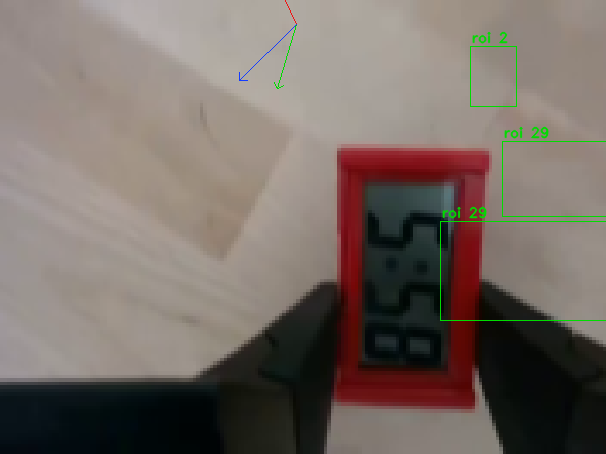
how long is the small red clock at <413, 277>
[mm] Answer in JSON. {"value_mm": 60}
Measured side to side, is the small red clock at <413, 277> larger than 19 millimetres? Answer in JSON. {"value": true}
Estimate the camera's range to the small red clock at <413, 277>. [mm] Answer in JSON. {"value_mm": 97}
